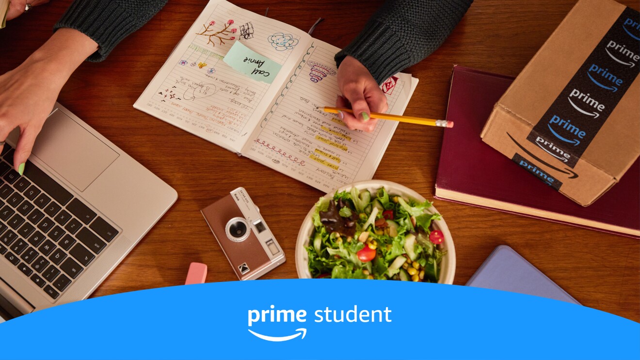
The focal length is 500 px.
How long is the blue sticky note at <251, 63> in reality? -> Probably 80 millimeters.
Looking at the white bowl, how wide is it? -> 167 millimeters, roughly.
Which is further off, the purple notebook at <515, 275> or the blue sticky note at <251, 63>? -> I'd go with the blue sticky note.
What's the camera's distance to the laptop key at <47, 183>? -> 661 millimeters, roughly.
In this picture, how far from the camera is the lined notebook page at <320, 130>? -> Its depth is about 700 millimeters.
